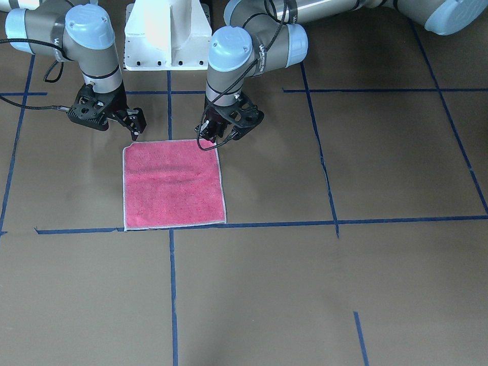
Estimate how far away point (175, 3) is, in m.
0.911
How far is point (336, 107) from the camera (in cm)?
100.6
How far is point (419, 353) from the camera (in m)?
0.746
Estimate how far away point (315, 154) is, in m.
0.933
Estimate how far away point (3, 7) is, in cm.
74.0
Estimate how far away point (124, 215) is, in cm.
84.0
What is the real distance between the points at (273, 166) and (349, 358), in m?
0.463
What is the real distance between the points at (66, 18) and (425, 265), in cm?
91.5
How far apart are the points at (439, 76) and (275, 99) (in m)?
0.526
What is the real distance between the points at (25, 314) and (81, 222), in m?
0.223
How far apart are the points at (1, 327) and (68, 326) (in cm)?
13.7
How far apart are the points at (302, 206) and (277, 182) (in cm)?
8.6
